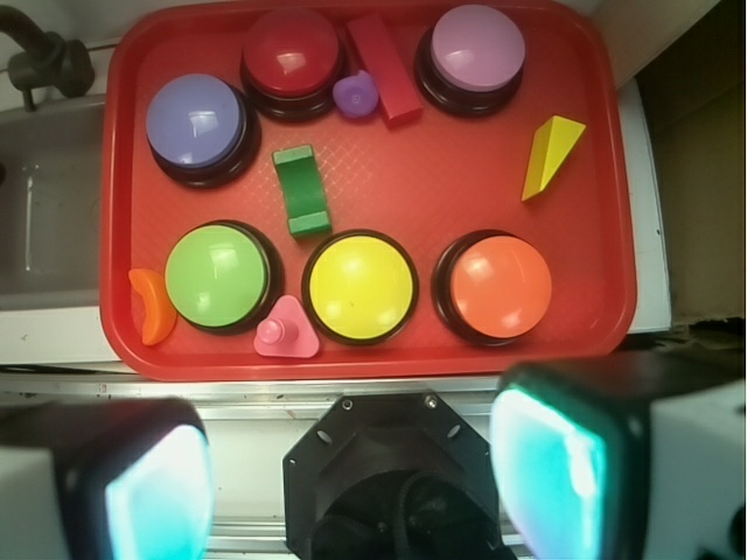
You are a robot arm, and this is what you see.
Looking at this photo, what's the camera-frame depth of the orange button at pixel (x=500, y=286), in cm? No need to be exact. 27 cm.
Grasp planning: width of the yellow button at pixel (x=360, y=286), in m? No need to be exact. 0.08 m.
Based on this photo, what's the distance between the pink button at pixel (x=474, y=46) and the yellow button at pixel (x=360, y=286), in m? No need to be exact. 0.21 m.
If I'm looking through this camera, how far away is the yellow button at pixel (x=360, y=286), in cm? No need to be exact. 27 cm.
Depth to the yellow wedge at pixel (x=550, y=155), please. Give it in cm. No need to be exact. 28 cm.
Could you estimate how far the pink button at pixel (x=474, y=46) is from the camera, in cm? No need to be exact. 29 cm.
